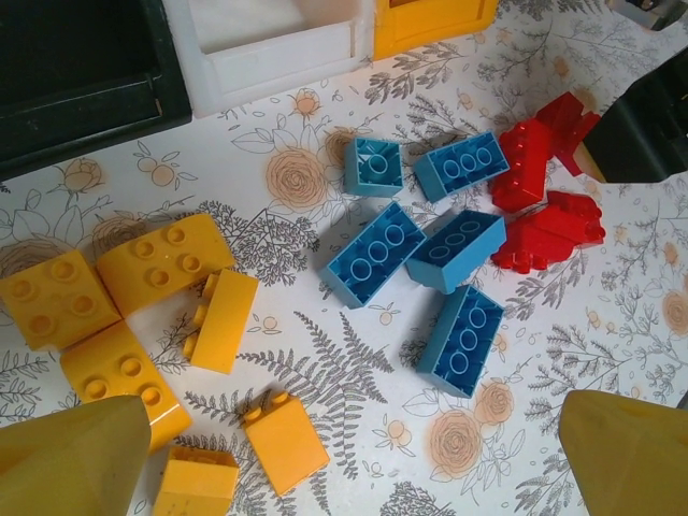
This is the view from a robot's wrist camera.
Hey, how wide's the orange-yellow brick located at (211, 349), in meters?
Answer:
Roughly 0.024 meters.
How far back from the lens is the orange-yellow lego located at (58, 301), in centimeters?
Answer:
Roughly 17.0 centimeters.
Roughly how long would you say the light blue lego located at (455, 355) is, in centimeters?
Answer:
Roughly 6.6 centimeters.
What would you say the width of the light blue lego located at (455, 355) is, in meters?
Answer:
Roughly 0.036 meters.
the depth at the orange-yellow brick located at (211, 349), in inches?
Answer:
Roughly 7.7 inches.
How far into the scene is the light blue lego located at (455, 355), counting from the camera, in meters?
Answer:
Roughly 0.258 meters.
